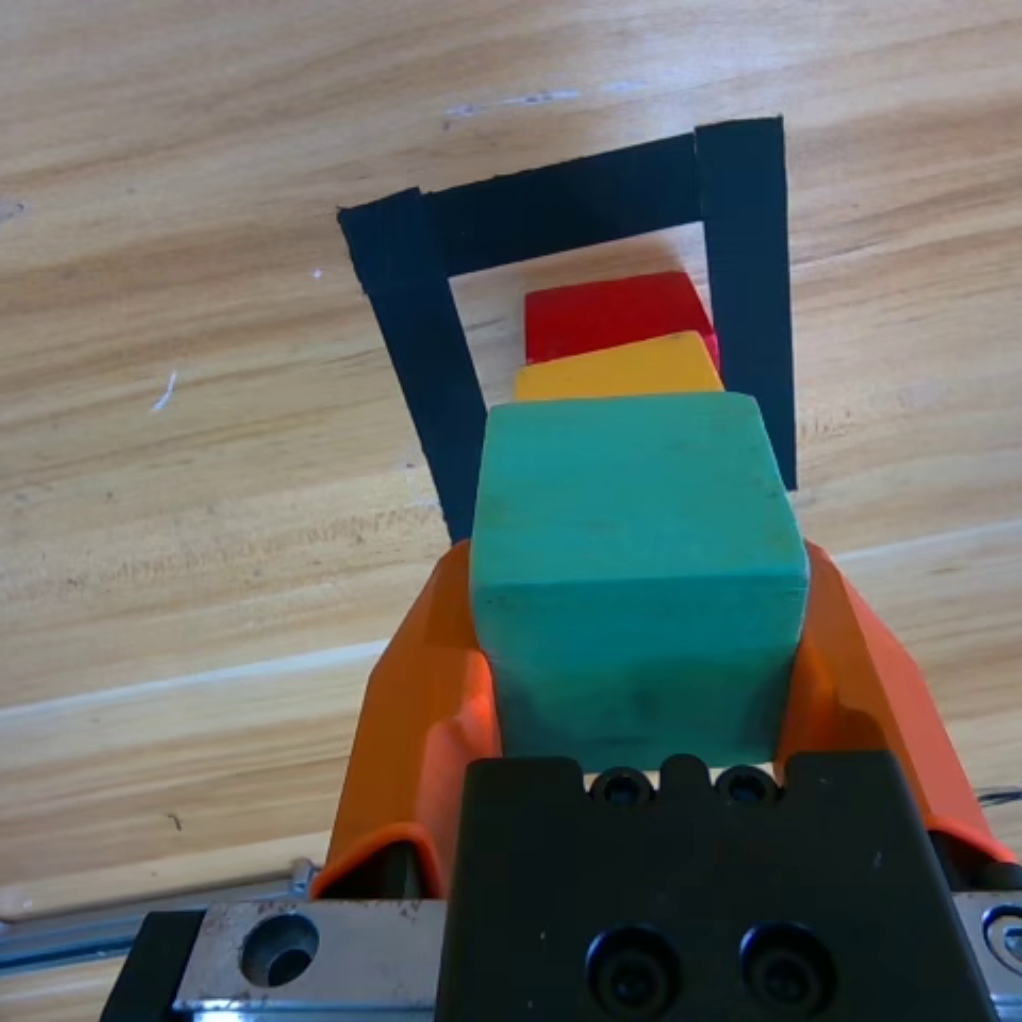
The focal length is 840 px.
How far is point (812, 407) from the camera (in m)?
0.229
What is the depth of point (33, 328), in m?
0.202
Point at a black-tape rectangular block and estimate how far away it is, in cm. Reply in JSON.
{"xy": [558, 203], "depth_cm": 19.3}
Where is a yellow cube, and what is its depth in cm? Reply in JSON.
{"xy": [618, 373], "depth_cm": 16.2}
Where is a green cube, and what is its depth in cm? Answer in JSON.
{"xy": [631, 571], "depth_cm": 10.3}
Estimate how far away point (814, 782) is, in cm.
7.8
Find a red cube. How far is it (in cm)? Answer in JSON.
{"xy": [614, 314], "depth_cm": 18.9}
